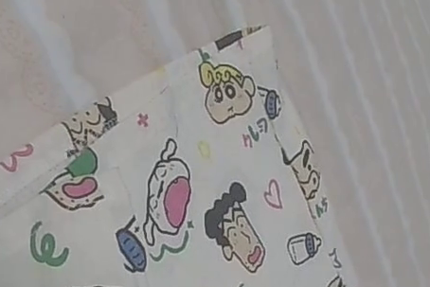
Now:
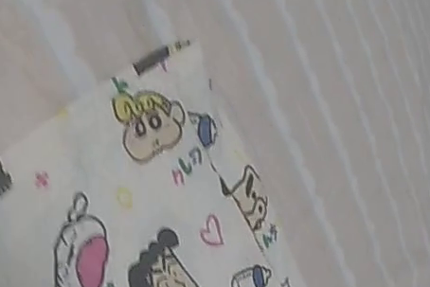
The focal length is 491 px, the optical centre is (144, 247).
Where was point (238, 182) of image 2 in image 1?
[296, 154]
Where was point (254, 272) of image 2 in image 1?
[307, 238]
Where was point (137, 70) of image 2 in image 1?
[218, 45]
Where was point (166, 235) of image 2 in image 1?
[236, 189]
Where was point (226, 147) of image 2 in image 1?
[287, 122]
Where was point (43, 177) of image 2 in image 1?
[143, 119]
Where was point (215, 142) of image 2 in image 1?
[278, 116]
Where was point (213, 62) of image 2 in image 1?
[278, 47]
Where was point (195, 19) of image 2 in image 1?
[263, 11]
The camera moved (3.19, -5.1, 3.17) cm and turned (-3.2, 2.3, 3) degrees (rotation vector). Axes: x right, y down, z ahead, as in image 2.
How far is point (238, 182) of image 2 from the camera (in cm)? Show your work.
Same point in image 1: (296, 154)
Lens distortion: too large to triangulate
Depth ≈ 31.6 cm
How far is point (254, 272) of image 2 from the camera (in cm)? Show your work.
Same point in image 1: (307, 238)
Lens distortion: small
Without the rotation = (307, 238) rotated by (3.2, -2.3, -3) degrees = (284, 203)
Shift in y = 203 − 272 = -69 px
Pixels from centre = 203 − 247 = -44 px
Depth = (focal length × move down − pixels from centre × move ahead) ÷ shift = (491 × (-5.1) − (-44) × 3.17) ÷ (-69) = (-2504.1 − (-139.48)) ÷ (-69) = -2364.62 ÷ (-69) = 34.3 cm
